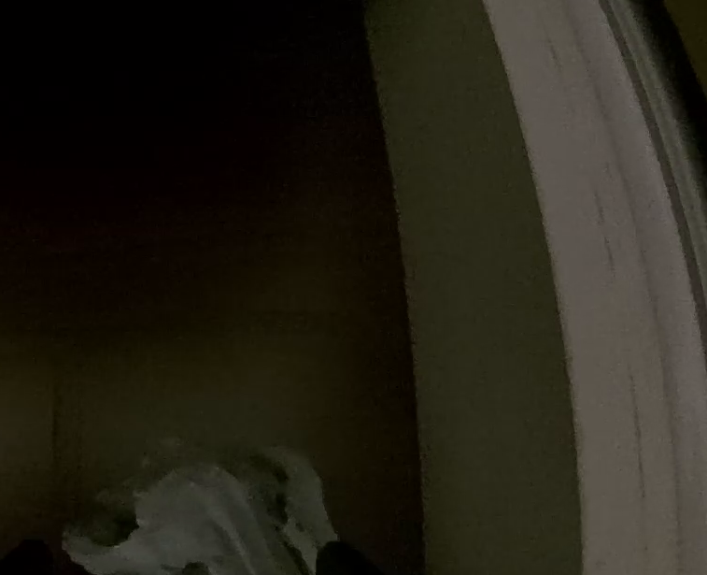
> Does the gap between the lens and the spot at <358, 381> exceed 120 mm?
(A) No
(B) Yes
B
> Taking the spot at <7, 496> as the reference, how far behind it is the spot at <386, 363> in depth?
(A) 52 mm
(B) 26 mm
A
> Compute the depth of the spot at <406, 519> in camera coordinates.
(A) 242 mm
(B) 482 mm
A
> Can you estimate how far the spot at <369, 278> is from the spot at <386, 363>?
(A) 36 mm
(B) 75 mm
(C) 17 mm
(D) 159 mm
A
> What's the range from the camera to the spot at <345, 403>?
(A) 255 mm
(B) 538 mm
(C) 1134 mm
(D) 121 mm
A
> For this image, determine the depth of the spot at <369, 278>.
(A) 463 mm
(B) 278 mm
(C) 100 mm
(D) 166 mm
B
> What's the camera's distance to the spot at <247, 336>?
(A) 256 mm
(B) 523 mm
A
